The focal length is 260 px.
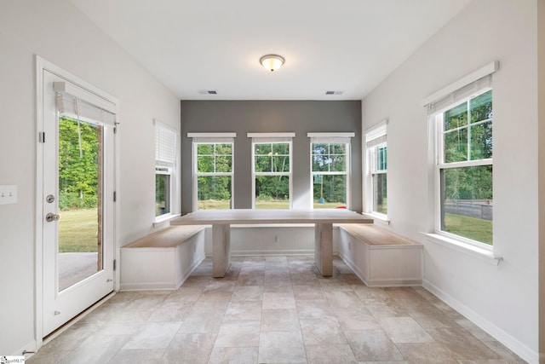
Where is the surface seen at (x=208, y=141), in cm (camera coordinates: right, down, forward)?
(-117, -74, 476)

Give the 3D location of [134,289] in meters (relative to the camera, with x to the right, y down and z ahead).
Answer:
(-1.58, 1.23, 3.00)

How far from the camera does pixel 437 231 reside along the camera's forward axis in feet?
9.41

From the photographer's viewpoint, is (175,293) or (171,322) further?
(175,293)

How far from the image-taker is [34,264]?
190 centimetres

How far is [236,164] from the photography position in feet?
15.8

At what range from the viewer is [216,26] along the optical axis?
2520 millimetres

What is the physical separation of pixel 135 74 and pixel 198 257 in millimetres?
2721

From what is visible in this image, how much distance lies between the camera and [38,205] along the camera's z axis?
193 centimetres

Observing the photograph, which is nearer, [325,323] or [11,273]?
[11,273]

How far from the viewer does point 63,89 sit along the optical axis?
6.84 ft

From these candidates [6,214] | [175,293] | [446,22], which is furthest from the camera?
[175,293]

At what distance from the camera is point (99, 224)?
270cm

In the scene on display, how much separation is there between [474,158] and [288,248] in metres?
2.98

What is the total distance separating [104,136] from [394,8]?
3054 millimetres

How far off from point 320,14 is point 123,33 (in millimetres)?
1971

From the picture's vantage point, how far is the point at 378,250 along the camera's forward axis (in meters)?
3.12

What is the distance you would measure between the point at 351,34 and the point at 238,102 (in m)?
2.52

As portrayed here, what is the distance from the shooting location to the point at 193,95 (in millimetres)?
4512

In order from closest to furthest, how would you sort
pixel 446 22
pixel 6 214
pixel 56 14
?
pixel 6 214
pixel 56 14
pixel 446 22

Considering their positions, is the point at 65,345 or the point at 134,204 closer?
the point at 65,345

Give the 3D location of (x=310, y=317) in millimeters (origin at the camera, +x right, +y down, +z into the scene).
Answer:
(346, 1238, 2387)

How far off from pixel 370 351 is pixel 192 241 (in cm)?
271
